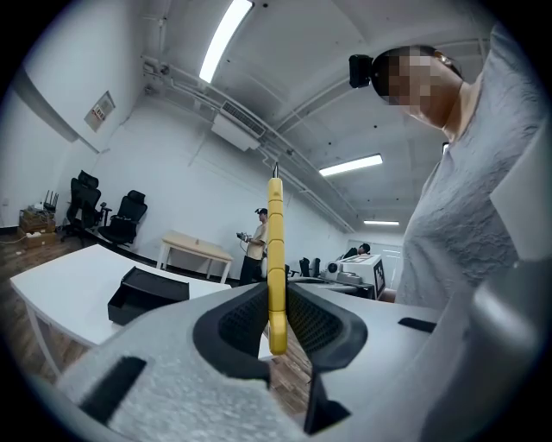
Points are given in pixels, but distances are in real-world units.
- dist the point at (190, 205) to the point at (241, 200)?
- 1.05 m or so.
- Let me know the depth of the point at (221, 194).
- Looks like 2.49 m.
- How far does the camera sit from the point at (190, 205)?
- Its depth is about 2.17 m.
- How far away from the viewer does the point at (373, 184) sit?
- Its depth is about 3.23 m.
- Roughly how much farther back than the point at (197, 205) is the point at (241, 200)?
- Just about 0.52 m.
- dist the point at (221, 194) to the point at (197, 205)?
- Roughly 0.52 m.
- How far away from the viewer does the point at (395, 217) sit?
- About 3.95 m from the camera.
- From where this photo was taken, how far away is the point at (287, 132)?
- The depth is 2.55 m.
